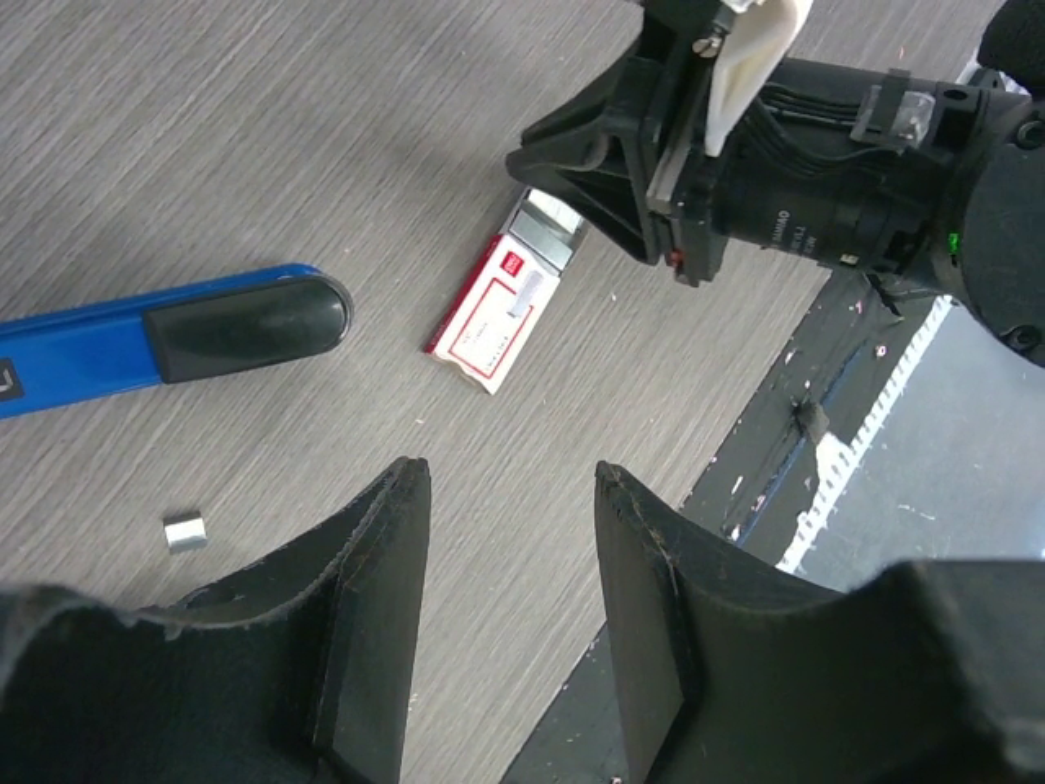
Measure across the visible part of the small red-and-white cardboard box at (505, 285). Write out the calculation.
Actual size ≈ 4.0 cm
Edges: (475, 268), (544, 308)
Size in the image = √((544 - 475)² + (308 - 268)²) = 80 px
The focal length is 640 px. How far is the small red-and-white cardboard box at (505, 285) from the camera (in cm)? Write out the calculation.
Distance from the camera = focal length × actual size / size in the image = 640 × 4.0 / 80 = 32.0 cm
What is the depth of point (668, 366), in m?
0.379
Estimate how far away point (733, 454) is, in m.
0.418
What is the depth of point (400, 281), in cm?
29.4
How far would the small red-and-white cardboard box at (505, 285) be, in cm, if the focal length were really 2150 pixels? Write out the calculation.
Distance from the camera = focal length × actual size / size in the image = 2150 × 4.0 / 80 = 107.5 cm
